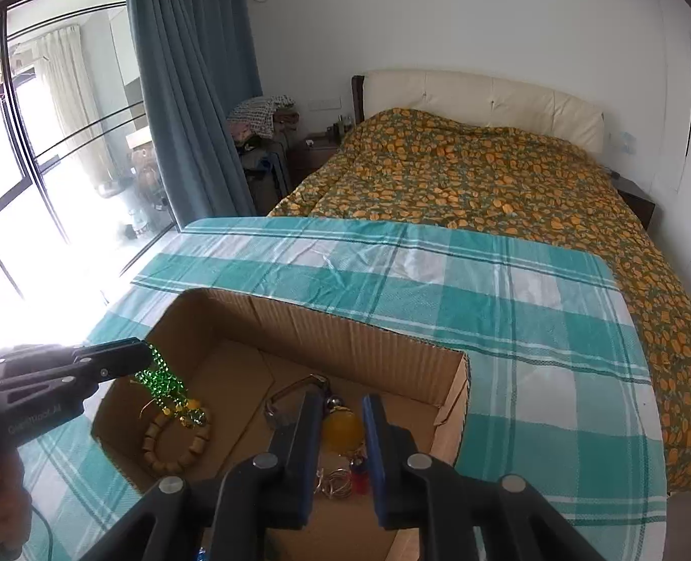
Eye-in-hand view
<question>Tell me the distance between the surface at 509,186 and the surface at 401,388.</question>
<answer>around 1.38 meters</answer>
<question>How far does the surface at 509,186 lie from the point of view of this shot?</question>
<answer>around 1.29 meters</answer>
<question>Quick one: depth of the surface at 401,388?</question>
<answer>around 0.27 meters</answer>
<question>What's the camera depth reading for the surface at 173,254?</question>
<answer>around 0.57 meters</answer>
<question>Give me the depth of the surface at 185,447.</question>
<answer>around 0.25 meters</answer>
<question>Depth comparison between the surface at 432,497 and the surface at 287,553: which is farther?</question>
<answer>the surface at 287,553</answer>
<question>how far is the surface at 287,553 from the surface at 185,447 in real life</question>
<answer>around 0.15 meters</answer>
